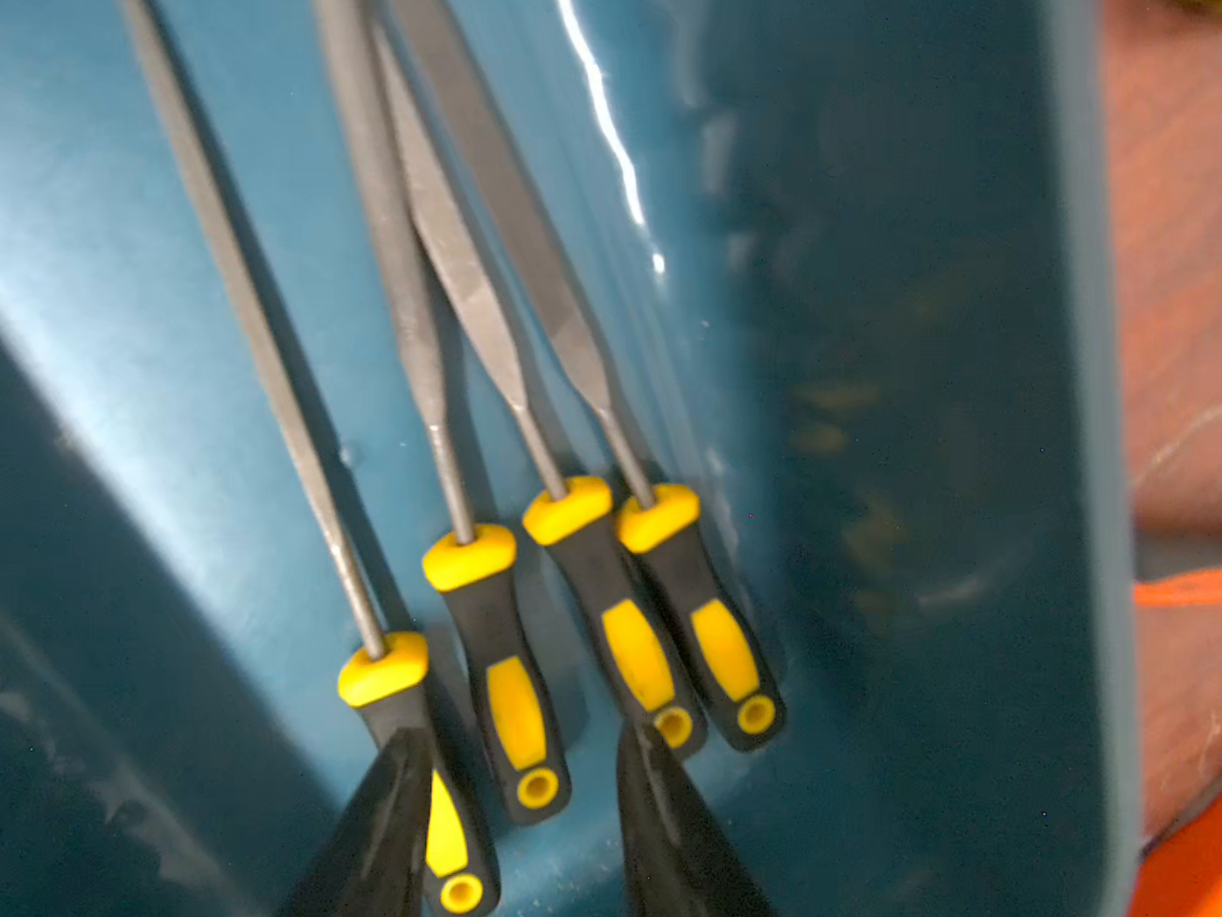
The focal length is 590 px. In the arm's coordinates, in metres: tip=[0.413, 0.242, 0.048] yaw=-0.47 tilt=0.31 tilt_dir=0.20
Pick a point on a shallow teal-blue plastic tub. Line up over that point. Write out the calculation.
Shallow teal-blue plastic tub: at (46, 751)
Going straight down, the gripper lands at: (519, 703)
Error right in the picture ≈ -0.083 m
Error up in the picture ≈ -0.006 m
Picture right, in the arm's axes = (cos(yaw), sin(yaw)) = (cos(-0.47), sin(-0.47)) = (0.892, -0.453)
Picture up, in the arm's axes = (-sin(yaw), cos(yaw)) = (0.453, 0.892)
Move = error right * picture right + error up * picture up = -0.083 * (0.892, -0.453) + (-0.006) * (0.453, 0.892) = (-0.077, 0.032) m
New position = tip + move = (0.413, 0.242) + (-0.077, 0.032) = (0.336, 0.274) m
Length of the move = sqrt((-0.077)^2 + 0.032^2) = 0.083 m
Lined up already (within 0.02 m)? 0.083 >= 0.02, so no
